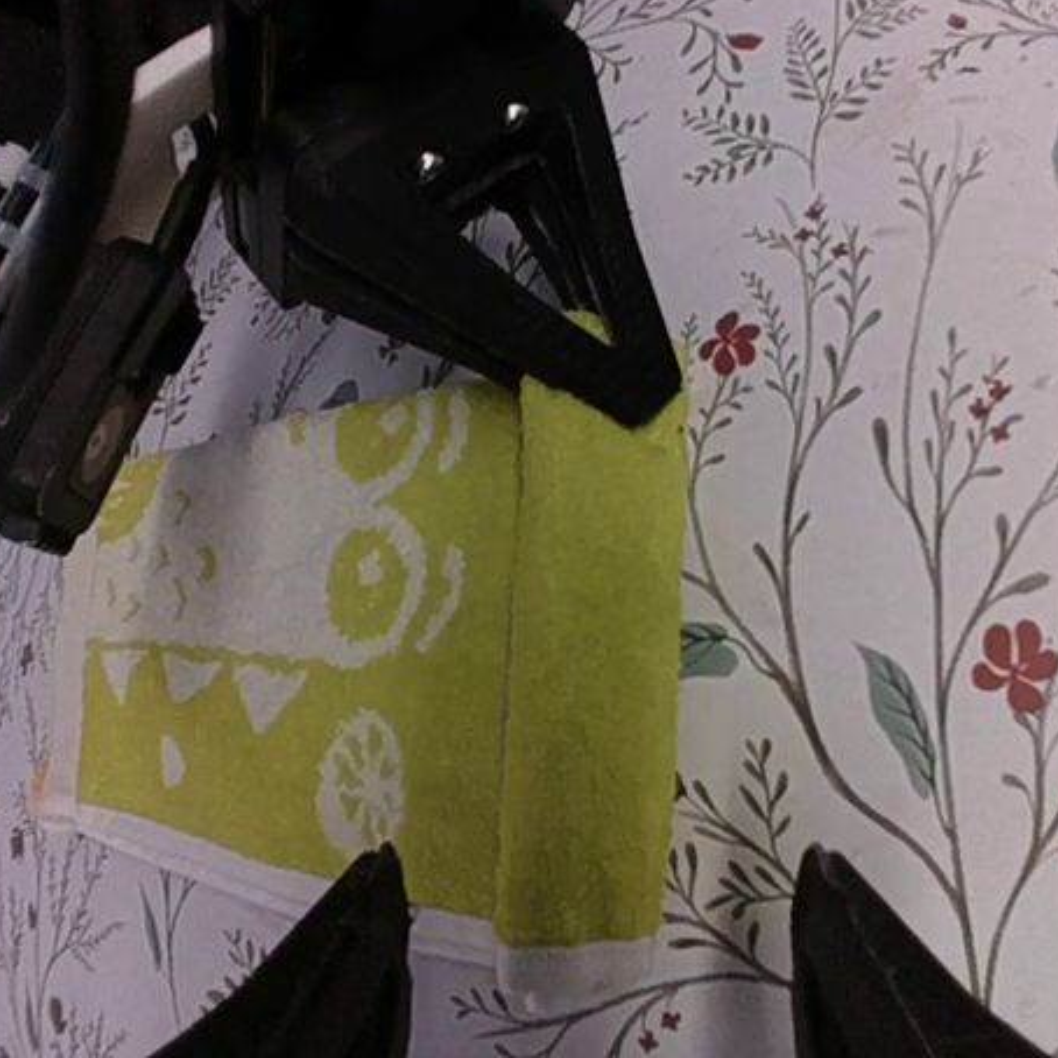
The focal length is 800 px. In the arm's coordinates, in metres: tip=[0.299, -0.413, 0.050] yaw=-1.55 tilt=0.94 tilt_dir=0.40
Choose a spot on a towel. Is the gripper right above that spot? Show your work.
Towel: pixel (357, 628)
Where the gripper would land: (716, 866)
Gap right in the image: about -0.077 m
Gap up in the image: about 0.050 m
Image right, in the arm's axes = (cos(yaw), sin(yaw)) = (cos(-1.55), sin(-1.55)) = (0.021, -1.000)
Image up, in the arm's axes = (-sin(yaw), cos(yaw)) = (1.000, 0.021)
Move = gap right * image right + gap up * image up = -0.077 * (0.021, -1.000) + 0.050 * (1.000, 0.021) = (0.048, 0.078) m
New position = tip + move = (0.299, -0.413) + (0.048, 0.078) = (0.347, -0.335) m
Distance to move = sqrt(0.048^2 + 0.078^2) = 0.092 m
Lined up (within 0.02 m)? 0.092 >= 0.02, so no
